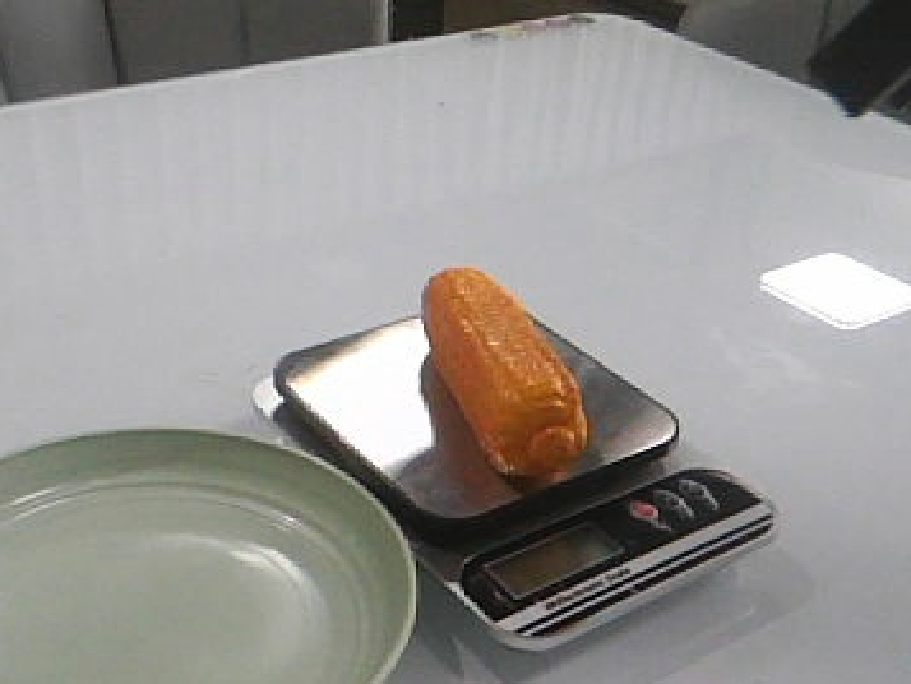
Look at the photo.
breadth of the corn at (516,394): 4.4 centimeters
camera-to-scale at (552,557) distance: 47.7 centimeters
